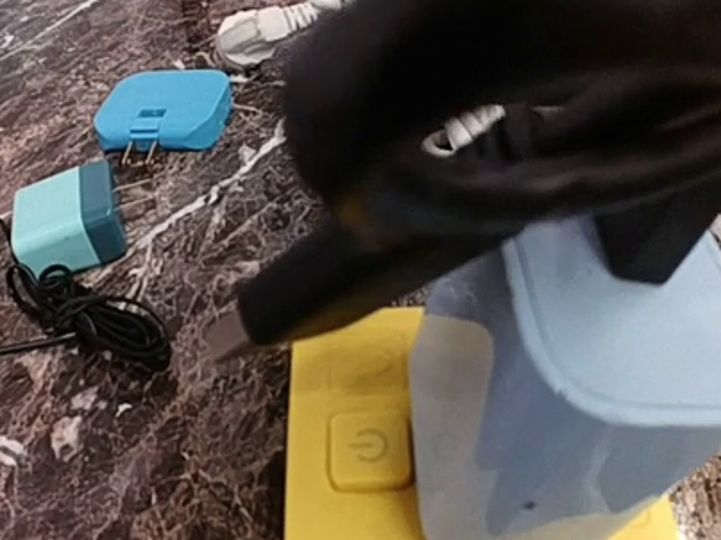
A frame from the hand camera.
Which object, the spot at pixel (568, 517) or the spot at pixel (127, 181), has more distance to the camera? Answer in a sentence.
That's the spot at pixel (127, 181).
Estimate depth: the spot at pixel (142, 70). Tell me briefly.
Maybe 0.351 m.
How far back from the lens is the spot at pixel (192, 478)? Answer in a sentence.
It's 0.179 m away.
